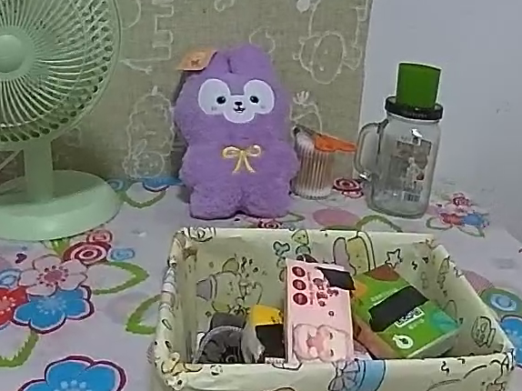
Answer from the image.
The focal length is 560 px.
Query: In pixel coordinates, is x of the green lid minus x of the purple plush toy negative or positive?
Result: positive
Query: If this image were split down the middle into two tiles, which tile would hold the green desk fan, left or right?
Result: left
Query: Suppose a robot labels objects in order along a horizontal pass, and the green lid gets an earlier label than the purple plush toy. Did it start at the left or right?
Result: right
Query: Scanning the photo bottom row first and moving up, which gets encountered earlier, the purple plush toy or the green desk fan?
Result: the purple plush toy
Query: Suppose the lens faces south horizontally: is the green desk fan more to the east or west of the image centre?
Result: east
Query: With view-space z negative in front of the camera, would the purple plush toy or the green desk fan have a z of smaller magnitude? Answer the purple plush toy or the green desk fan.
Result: the green desk fan
